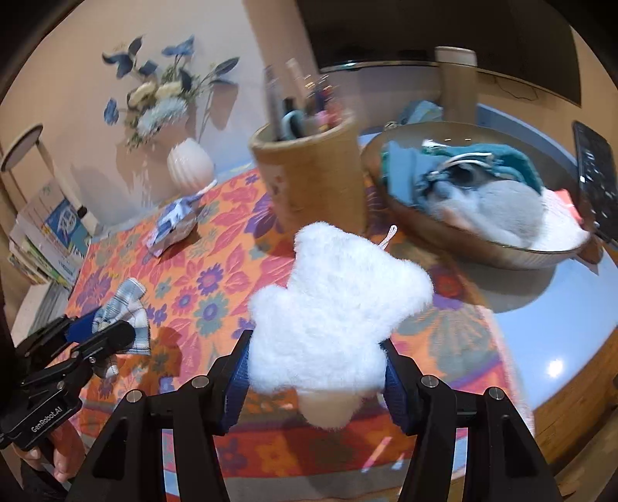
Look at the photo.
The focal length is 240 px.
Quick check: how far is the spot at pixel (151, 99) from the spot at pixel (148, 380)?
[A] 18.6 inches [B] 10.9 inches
A
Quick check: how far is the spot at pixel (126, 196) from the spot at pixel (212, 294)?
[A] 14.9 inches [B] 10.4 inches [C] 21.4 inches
C
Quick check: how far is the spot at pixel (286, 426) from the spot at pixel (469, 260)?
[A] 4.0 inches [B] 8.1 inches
B
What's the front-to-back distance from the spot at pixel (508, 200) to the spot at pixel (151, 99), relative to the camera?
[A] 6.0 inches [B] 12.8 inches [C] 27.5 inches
A
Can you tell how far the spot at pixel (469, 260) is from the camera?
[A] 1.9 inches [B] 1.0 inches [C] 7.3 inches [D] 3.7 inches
C
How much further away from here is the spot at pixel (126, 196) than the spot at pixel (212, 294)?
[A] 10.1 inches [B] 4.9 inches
A
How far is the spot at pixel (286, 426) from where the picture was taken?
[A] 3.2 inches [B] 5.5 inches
B
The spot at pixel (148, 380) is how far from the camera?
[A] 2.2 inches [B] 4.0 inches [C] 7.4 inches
C
